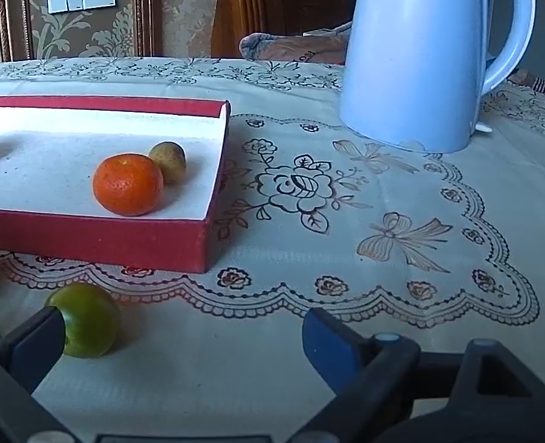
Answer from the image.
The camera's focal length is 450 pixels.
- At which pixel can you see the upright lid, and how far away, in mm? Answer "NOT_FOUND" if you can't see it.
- NOT_FOUND
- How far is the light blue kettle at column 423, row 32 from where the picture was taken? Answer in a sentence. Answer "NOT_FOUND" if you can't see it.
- It's about 378 millimeters away.
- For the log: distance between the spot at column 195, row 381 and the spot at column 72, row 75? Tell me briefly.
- Straight line: 523 millimeters.
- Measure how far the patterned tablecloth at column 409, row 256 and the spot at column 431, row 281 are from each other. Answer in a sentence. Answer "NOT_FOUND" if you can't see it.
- The distance is about 27 millimeters.
